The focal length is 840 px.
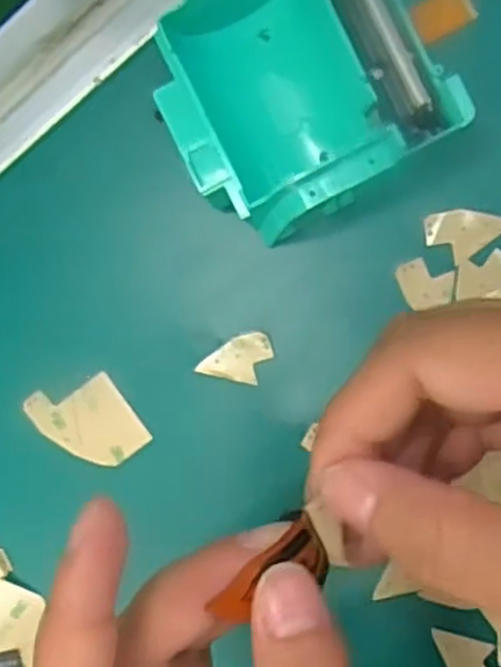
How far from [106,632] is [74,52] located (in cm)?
20.1

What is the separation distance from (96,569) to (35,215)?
0.171 meters

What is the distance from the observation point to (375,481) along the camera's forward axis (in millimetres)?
174

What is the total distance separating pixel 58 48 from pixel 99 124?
0.028 m

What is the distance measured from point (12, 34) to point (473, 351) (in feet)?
0.692

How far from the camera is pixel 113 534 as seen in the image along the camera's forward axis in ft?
0.559

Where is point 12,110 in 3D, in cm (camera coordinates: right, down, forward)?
(-8.1, -7.6, 29.9)

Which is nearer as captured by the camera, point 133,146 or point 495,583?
point 495,583

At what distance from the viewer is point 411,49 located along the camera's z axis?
23.7 cm

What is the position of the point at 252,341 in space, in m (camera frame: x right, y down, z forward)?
(0.001, 0.003, 0.281)

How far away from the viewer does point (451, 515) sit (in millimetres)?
164

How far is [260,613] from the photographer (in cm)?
17.4

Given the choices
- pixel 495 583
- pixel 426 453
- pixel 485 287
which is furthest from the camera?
pixel 485 287

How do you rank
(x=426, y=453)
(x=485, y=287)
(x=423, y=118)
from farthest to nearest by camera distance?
1. (x=485, y=287)
2. (x=423, y=118)
3. (x=426, y=453)

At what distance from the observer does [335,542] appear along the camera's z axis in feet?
0.618

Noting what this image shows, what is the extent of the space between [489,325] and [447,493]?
3.6cm

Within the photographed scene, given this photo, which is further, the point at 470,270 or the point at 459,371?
the point at 470,270

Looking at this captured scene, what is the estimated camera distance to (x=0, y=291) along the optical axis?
0.313 m

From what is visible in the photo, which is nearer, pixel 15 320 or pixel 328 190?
pixel 328 190

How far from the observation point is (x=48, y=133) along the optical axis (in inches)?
11.65

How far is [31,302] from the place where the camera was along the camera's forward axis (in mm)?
318

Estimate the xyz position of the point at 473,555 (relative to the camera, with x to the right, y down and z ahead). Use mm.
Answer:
(44, 44, 160)

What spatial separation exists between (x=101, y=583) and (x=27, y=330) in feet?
0.555
